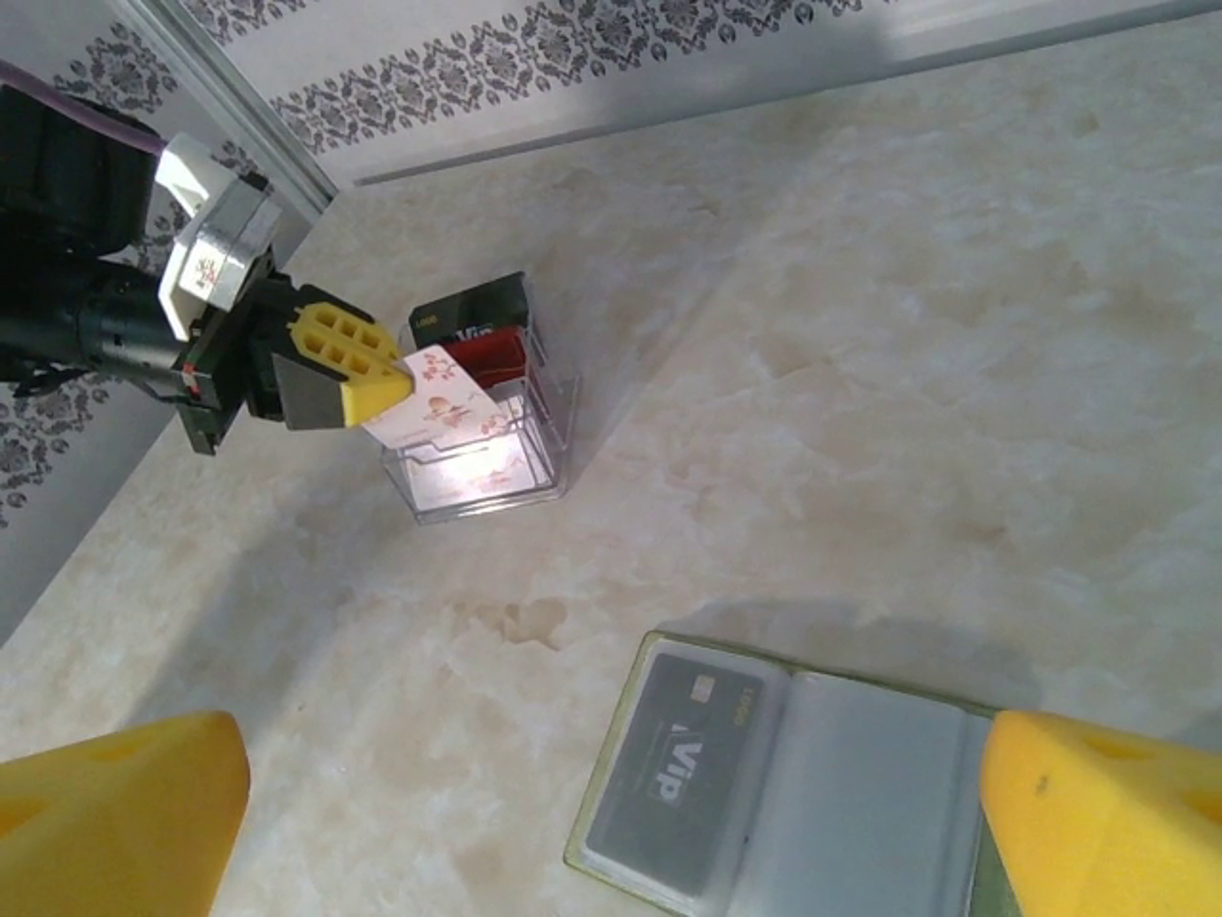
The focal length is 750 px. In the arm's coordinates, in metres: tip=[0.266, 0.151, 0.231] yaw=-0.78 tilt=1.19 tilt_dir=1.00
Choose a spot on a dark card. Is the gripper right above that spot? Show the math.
Dark card: pixel (673, 774)
Where the gripper would land: below the picture
Offset right in the picture ≈ -0.076 m
Offset up in the picture ≈ 0.064 m
Picture right, in the arm's axes = (cos(yaw), sin(yaw)) = (cos(-0.78), sin(-0.78)) = (0.711, -0.703)
Picture up, in the arm's axes = (-sin(yaw), cos(yaw)) = (0.703, 0.711)
Move = offset right * picture right + offset up * picture up = -0.076 * (0.711, -0.703) + 0.064 * (0.703, 0.711) = (-0.009, 0.099) m
Goal = tip + move = (0.266, 0.151) + (-0.009, 0.099) = (0.257, 0.250) m
Length of the move = sqrt((-0.009)^2 + 0.099^2) = 0.099 m
Lined up (within 0.02 m)? 0.099 >= 0.02, so no
